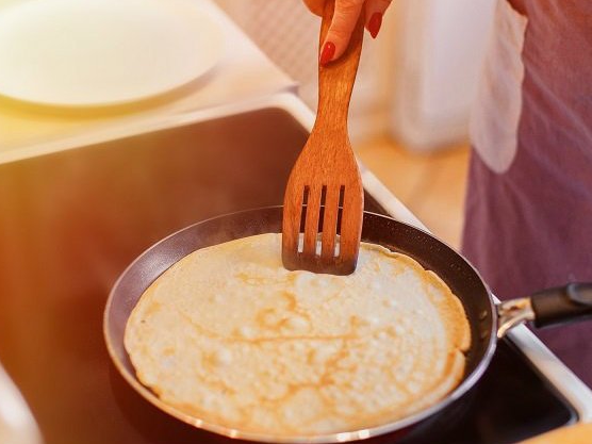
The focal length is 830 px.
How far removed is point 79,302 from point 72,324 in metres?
0.03

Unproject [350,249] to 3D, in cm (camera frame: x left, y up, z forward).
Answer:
(-5, -3, 77)

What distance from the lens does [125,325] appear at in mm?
709

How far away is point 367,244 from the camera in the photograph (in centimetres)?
81

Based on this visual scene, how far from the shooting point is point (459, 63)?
2.57 meters

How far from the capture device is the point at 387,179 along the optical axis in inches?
101

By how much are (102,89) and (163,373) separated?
1.72 ft

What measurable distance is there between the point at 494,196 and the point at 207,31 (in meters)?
0.51

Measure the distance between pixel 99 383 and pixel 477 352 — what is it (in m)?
0.30

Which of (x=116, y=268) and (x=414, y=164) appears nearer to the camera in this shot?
(x=116, y=268)

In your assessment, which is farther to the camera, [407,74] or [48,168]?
[407,74]

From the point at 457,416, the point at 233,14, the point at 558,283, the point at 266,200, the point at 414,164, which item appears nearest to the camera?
the point at 457,416

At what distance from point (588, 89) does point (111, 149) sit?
579mm

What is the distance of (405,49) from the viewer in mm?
2559

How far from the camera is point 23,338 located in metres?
0.72

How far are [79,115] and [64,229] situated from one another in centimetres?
22

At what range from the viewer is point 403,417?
61cm

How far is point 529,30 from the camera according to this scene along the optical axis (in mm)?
1105

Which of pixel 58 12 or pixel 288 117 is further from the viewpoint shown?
pixel 58 12

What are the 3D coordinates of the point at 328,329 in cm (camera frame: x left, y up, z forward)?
(-3, -9, 71)

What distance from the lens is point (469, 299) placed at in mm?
728

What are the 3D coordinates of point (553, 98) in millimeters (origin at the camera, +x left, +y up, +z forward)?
(-333, 160, 1077)

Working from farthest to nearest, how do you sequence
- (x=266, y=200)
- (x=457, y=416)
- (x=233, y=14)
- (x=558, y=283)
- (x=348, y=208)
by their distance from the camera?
(x=233, y=14)
(x=558, y=283)
(x=266, y=200)
(x=348, y=208)
(x=457, y=416)
